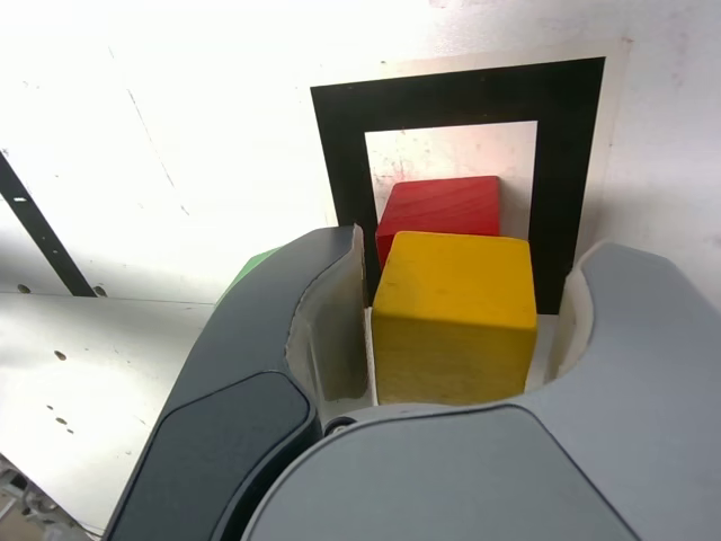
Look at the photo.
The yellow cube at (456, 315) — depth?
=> around 0.109 meters
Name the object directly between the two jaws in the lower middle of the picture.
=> It is a yellow cube-shaped block.
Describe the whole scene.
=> A grey gripper reaches over a worn white surface, with a yellow block between its jaws and a red block just beyond. A thick black square outline is marked on the surface around the red block, and a bit of something green shows behind the left jaw. A black strip runs along the left side.
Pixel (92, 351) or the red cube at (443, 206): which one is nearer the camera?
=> the red cube at (443, 206)
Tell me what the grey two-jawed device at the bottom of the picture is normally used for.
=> Grasping and holding objects
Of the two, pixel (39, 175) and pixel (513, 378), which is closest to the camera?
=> pixel (513, 378)
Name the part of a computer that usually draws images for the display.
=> The graphics processor (GPU)
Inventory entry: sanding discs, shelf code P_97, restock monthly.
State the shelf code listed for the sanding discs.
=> The shelf code for the sanding discs is P_97.
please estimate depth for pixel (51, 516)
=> around 2.757 meters
